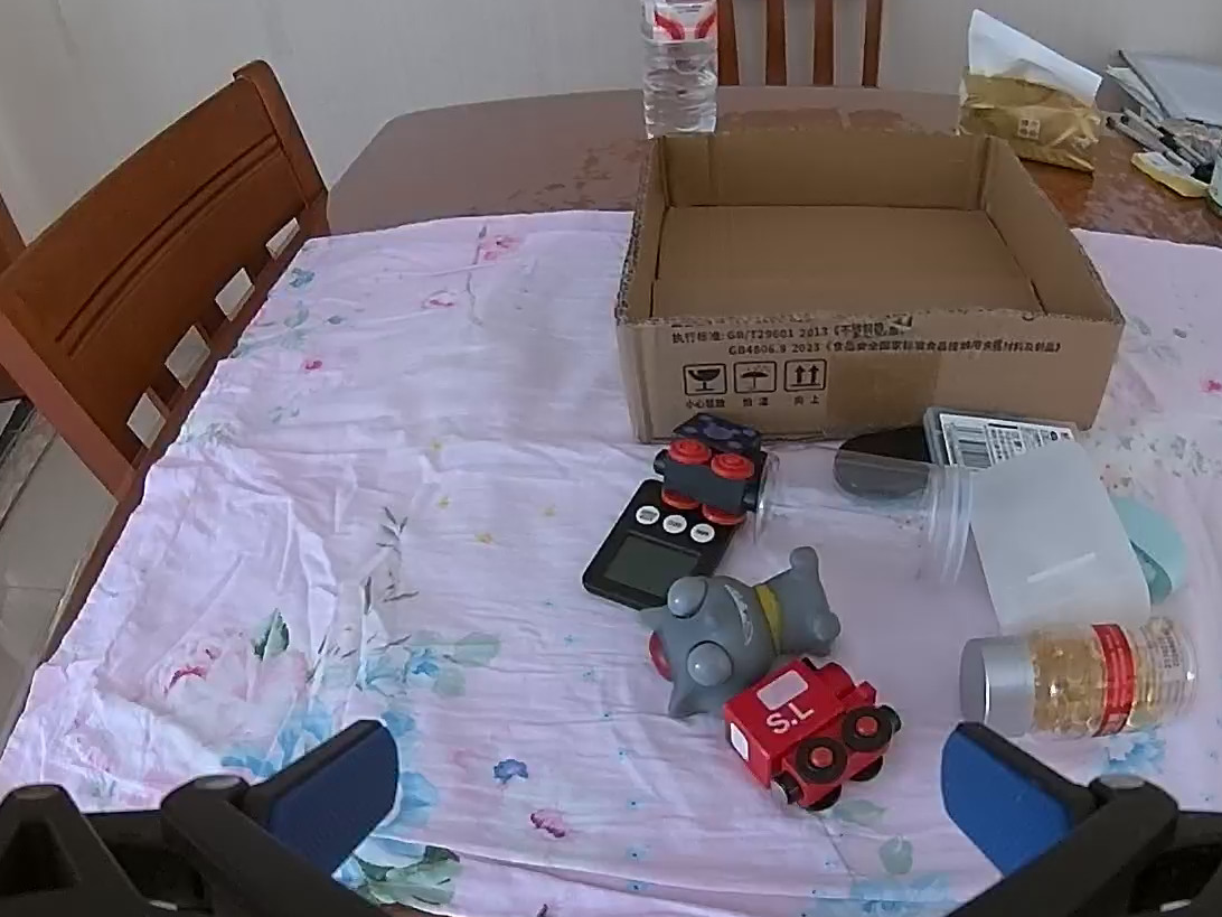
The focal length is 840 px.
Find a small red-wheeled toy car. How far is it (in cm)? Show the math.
Position in the image: (807, 731)
Edges: (752, 773), (872, 687)
Apparent span = sqrt((872 - 752)^2 + (773 - 687)^2) = 148 px
Actual span: about 5.5 cm
Distance from the camera = focal length * actual span / apparent span = 840 * 5.5 / 148 = 31.2 cm
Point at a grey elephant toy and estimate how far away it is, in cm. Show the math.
Position in the image: (721, 636)
Edges: (653, 658), (828, 604)
Apparent span = sqrt((828 - 653)^2 + (658 - 604)^2) = 183 px
Actual span: about 7.1 cm
Distance from the camera = focal length * actual span / apparent span = 840 * 7.1 / 183 = 32.6 cm
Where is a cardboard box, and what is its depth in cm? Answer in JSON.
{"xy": [814, 282], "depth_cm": 50.0}
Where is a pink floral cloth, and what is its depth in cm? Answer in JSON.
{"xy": [385, 499], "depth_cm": 40.8}
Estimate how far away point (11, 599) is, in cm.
139.2
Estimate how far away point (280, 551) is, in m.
0.392
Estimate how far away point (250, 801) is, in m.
0.094
